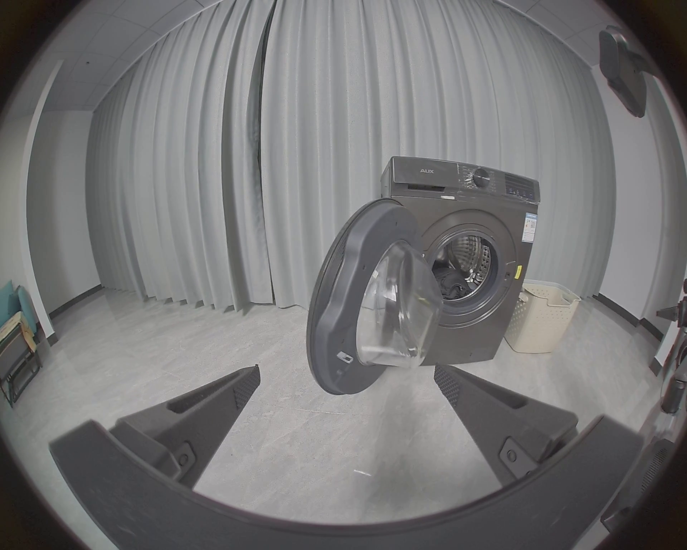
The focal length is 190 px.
Camera-to-pixel (x=361, y=292) range?
28.5 cm.
Find the distance between pixel (x=179, y=365) and the camera.
71.6 cm.
How long would a straight line from pixel (x=232, y=412) to pixel (x=361, y=292) be?
23.6 cm.
